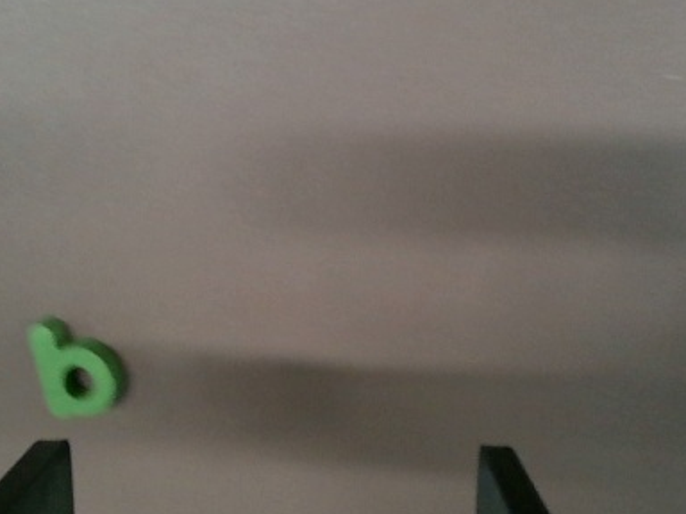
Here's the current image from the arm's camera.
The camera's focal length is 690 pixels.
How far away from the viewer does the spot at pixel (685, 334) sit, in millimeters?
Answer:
Somewhere near 215 mm.
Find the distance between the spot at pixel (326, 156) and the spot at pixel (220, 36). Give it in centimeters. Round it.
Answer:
Around 5 cm.
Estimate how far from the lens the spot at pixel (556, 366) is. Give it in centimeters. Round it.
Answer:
It's about 22 cm away.
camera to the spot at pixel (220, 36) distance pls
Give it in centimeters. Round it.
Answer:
Close to 20 cm.
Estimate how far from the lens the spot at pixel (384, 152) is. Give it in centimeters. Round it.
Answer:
It's roughly 20 cm from the lens.
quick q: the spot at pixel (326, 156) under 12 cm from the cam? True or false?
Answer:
false
